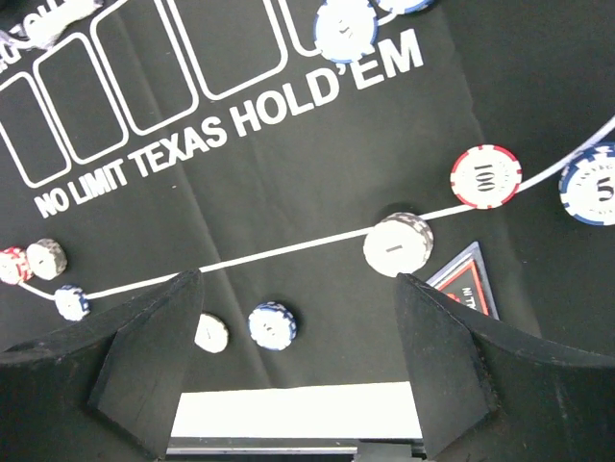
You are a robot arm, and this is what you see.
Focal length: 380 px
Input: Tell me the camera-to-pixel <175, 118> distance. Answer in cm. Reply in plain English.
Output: Around 29.7cm.
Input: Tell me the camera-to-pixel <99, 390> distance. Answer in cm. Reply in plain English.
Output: Around 7.3cm.
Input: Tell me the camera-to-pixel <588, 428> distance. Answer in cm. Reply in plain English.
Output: Around 5.3cm.
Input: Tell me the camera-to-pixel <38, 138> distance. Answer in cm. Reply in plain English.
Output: Around 35.4cm.
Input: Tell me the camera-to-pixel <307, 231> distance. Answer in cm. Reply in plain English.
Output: Around 29.0cm.
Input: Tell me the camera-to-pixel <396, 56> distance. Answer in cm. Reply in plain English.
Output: Around 23.1cm.
